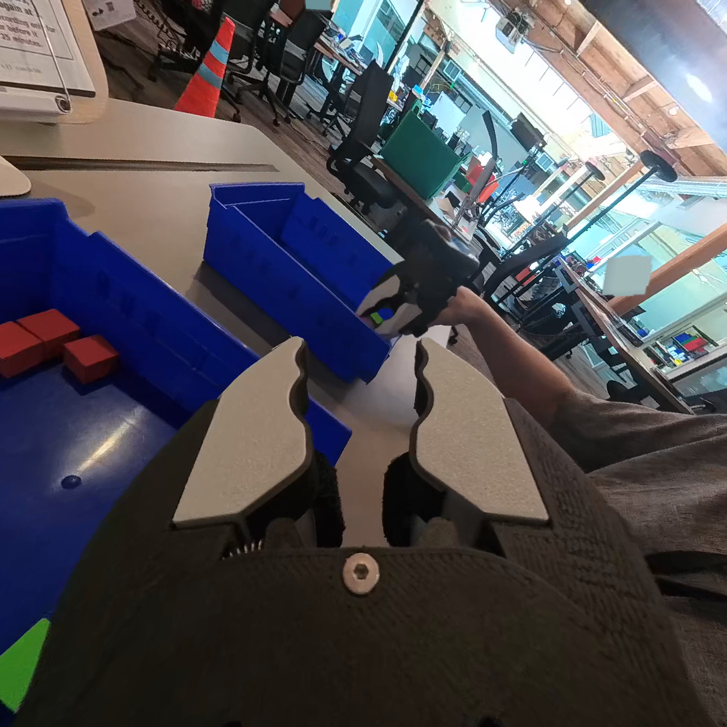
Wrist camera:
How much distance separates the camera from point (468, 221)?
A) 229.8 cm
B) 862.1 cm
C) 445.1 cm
A) 229.8 cm
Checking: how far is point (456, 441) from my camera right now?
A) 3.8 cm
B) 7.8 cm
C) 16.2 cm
B) 7.8 cm
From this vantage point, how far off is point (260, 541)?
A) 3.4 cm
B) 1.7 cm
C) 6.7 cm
C) 6.7 cm
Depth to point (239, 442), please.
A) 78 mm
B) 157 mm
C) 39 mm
A) 78 mm
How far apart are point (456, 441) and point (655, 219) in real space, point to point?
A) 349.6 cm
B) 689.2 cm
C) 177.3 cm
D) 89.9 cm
B) 689.2 cm
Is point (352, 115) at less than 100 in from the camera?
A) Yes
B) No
B) No
